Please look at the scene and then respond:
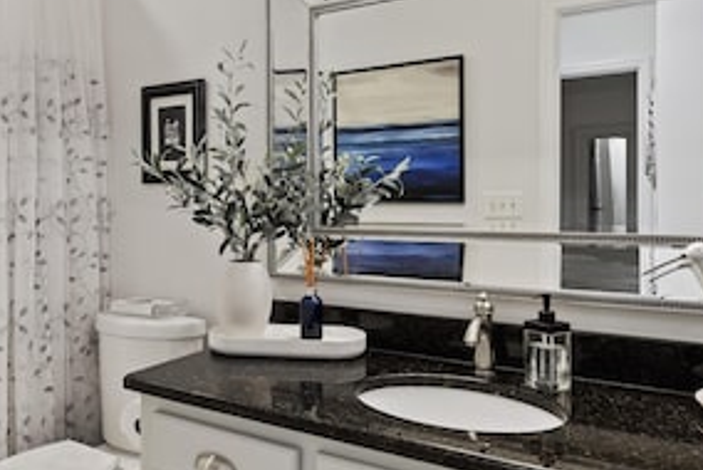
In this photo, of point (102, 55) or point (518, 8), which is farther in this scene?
point (102, 55)

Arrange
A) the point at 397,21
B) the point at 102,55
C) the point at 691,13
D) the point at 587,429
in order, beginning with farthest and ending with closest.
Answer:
the point at 102,55 → the point at 397,21 → the point at 691,13 → the point at 587,429

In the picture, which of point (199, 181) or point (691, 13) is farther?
point (199, 181)

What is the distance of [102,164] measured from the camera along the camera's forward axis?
2199 mm

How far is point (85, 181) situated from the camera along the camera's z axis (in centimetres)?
212

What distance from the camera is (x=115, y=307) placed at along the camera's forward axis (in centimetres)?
207

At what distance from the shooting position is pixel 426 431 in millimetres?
1143

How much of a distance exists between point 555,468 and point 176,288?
144 cm

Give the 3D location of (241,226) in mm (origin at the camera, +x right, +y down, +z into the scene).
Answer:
(-310, -26, 1706)

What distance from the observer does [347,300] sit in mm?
1843

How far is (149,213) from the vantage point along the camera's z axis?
2.17 meters

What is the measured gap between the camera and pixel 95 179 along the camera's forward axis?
2.16 m

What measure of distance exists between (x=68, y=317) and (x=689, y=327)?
176 centimetres

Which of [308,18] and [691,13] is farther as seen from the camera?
[308,18]

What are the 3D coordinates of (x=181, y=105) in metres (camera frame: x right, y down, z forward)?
(-0.58, -0.44, 2.09)

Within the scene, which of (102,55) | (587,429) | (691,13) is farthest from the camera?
(102,55)

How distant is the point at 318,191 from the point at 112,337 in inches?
32.9

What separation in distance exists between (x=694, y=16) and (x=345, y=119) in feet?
2.73

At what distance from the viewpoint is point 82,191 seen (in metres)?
2.12

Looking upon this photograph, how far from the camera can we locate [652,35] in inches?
57.7

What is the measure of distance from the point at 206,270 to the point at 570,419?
47.7 inches

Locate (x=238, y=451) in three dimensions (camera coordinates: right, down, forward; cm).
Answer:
(-23, 43, 127)

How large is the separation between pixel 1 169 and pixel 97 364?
75cm
